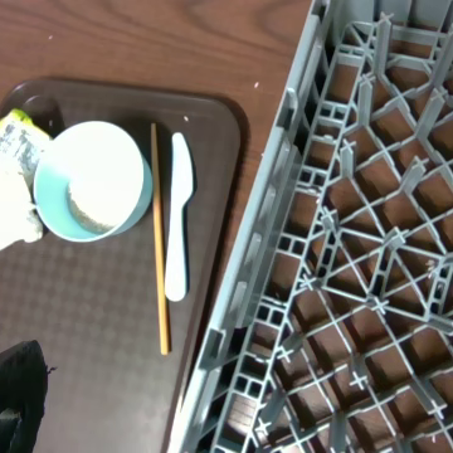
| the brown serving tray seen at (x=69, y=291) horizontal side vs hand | Left. |
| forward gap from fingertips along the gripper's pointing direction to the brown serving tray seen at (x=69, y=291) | 291 mm. |
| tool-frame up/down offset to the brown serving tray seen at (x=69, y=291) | Down 174 mm. |
